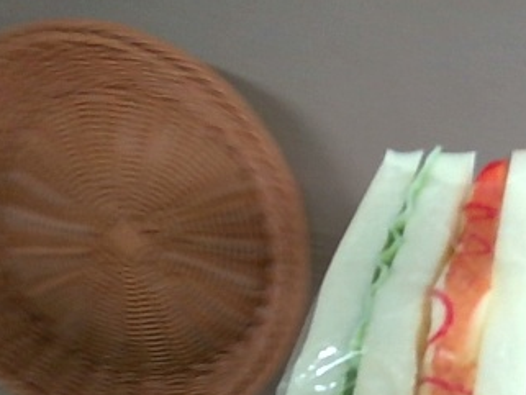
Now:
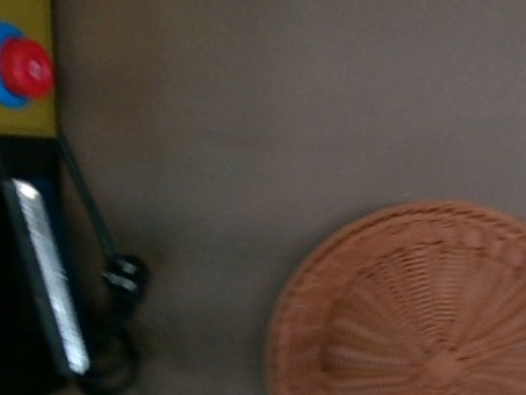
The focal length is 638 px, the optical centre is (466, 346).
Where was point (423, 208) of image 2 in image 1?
[74, 29]
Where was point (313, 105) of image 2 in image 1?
out of view
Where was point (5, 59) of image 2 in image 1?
out of view
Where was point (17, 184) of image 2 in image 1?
out of view
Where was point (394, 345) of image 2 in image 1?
[72, 208]
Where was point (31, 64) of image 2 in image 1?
out of view
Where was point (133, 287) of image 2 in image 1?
out of view
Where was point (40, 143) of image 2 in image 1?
out of view
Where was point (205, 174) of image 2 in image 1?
out of view
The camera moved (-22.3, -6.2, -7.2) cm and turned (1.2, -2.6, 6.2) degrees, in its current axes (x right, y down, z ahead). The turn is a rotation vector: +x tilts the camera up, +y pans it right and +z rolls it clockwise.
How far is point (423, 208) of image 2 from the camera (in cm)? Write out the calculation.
In image 1: (74, 29)
Lens distortion: small
Corrected for the turn = (74, 29) rotated by (-1.2, 2.6, -6.2) degrees = (86, 95)
Parallax in x = 86 - 423 = -337 px
Pixels from centre = 86 - 466 = -380 px
Depth = (focal length * move right - pixels from centre * move ahead) / parallax = (638 * (-22.3) - (-380) * (-7.2)) / (-337) = (-14227.4 - 2736) / (-337) = -16963.4 / (-337) = 50.3 cm
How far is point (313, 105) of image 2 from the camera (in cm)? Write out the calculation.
In image 1: out of view, so can't triangulate
Depth ~ 53.1 cm
